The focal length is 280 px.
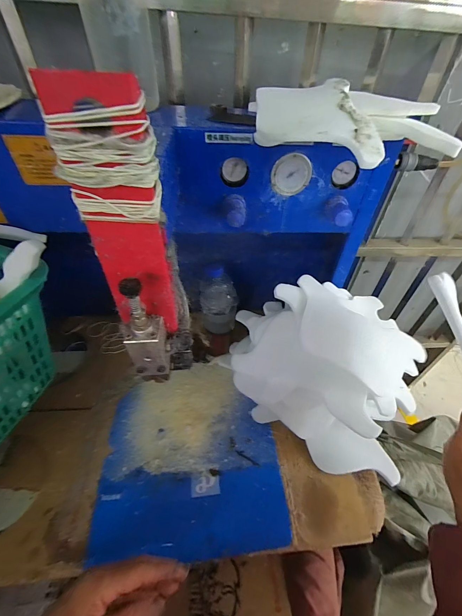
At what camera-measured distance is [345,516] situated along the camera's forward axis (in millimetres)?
444

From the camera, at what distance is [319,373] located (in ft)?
1.535

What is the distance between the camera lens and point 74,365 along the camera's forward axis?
65.6cm

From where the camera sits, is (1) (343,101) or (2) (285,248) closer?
(1) (343,101)

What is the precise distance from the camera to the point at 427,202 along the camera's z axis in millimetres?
593

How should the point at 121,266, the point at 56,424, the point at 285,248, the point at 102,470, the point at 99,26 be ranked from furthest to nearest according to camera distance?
the point at 285,248, the point at 56,424, the point at 102,470, the point at 99,26, the point at 121,266

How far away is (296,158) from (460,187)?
1.548 feet

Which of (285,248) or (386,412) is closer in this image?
(386,412)

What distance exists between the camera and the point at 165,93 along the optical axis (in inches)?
17.11

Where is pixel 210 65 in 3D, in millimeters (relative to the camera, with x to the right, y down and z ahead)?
(-37, -442, 509)

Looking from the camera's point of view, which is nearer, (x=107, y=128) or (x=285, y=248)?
(x=107, y=128)

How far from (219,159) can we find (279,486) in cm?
51.9

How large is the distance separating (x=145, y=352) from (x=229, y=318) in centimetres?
39.7

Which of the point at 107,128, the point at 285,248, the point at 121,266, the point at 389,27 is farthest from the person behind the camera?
the point at 285,248

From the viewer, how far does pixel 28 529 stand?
43.2 cm

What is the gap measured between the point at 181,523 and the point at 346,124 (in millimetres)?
584

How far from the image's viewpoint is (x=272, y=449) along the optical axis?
1.662 ft

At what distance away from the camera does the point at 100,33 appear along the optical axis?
32.8cm

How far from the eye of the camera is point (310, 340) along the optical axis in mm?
470

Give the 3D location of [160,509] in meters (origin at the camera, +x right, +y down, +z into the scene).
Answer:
(-0.108, 0.314, 0.444)

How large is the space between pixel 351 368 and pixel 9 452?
612mm

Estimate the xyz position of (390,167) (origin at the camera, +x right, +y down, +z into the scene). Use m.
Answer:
(0.234, -0.207, 0.402)

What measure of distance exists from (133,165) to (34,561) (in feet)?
1.803
